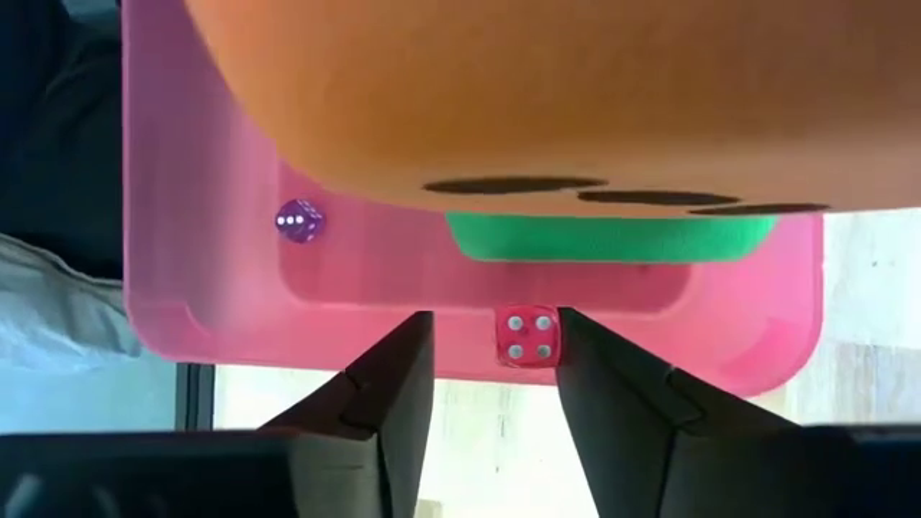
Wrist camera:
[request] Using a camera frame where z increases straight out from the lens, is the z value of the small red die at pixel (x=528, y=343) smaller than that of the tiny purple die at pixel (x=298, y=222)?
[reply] yes
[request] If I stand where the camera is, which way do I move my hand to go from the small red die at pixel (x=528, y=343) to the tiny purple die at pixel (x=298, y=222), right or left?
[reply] left
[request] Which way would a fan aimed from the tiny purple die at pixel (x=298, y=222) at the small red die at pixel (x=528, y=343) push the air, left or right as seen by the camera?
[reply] right
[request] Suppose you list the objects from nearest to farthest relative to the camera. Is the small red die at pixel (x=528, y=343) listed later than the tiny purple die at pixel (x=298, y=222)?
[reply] no
